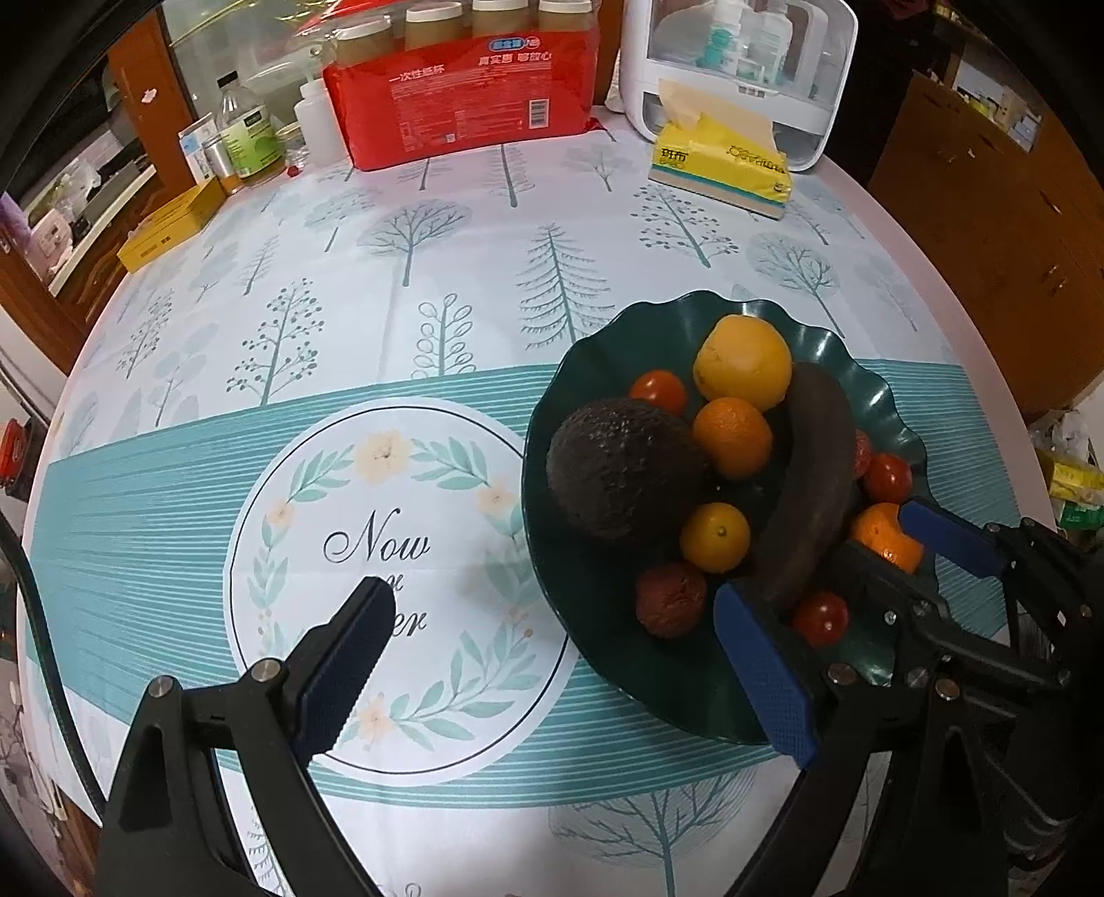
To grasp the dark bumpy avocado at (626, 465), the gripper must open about 2.5 in.
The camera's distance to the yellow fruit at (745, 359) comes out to 7.3 in.
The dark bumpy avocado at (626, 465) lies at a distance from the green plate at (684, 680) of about 3.7 in.
